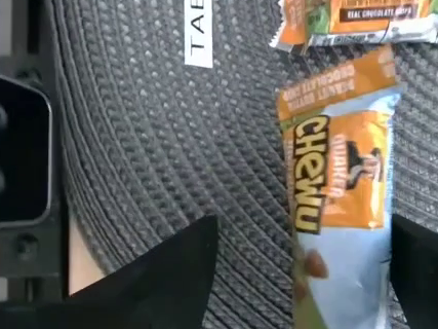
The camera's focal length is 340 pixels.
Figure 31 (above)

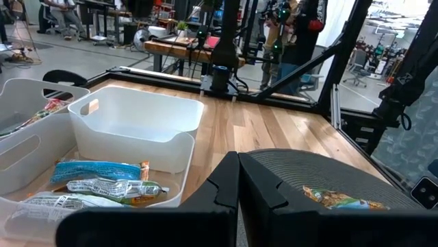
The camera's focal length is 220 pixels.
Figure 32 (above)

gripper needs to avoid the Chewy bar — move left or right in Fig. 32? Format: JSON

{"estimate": "right"}

